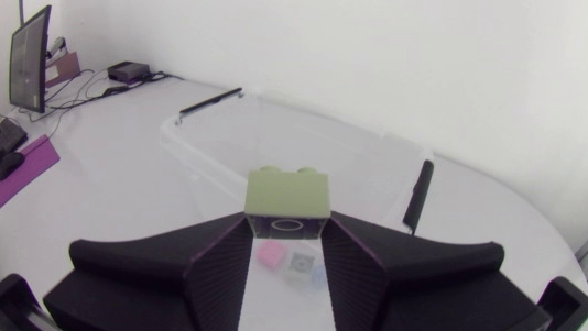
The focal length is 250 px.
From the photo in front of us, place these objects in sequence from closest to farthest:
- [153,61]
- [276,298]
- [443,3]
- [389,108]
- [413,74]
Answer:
[276,298]
[443,3]
[413,74]
[389,108]
[153,61]

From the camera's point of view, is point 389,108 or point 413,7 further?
point 389,108

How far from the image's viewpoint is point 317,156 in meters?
0.531

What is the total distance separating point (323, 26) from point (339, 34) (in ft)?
0.152

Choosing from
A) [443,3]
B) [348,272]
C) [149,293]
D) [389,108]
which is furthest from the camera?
[389,108]

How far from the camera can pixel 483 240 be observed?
364 mm

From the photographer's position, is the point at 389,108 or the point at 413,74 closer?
the point at 413,74

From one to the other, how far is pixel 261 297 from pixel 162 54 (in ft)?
3.202

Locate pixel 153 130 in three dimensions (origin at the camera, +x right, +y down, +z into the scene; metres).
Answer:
(-0.363, -0.087, 0.571)

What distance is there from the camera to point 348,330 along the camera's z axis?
6.4 centimetres

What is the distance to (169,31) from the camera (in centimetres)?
77.2

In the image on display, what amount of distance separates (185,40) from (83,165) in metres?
0.572

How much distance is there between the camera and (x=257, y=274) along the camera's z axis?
315 millimetres

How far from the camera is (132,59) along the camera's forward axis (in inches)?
38.13

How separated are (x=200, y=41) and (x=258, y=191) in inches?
32.55

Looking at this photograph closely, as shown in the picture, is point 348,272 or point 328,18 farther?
point 328,18

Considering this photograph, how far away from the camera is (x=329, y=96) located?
650mm

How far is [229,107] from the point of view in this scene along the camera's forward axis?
0.343 metres

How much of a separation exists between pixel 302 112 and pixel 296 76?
0.338 ft

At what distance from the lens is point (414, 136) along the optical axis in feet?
1.964

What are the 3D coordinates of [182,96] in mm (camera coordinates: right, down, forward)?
(-369, -225, 746)

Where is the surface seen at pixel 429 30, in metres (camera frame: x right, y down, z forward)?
(0.305, -0.296, 0.438)

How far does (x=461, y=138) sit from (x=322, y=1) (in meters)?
0.489
